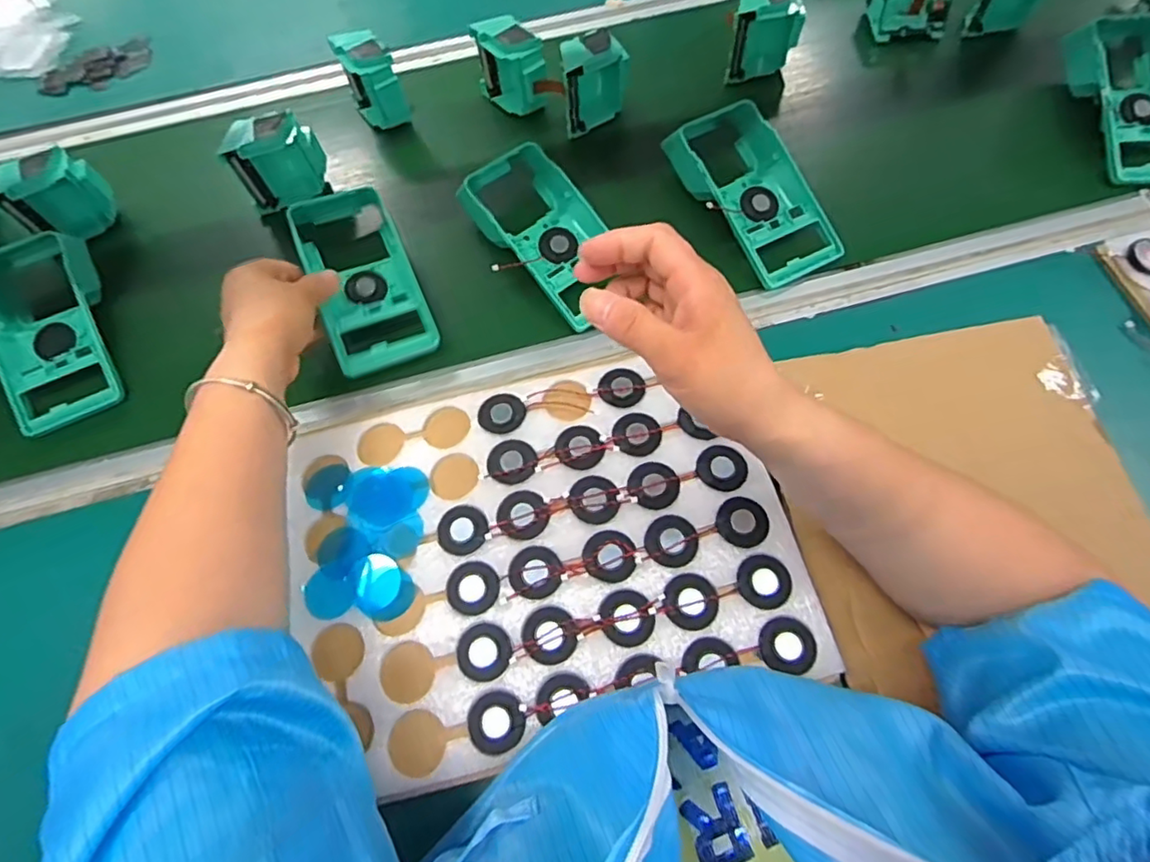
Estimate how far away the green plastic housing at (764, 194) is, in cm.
53.9
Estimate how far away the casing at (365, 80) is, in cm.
61.1
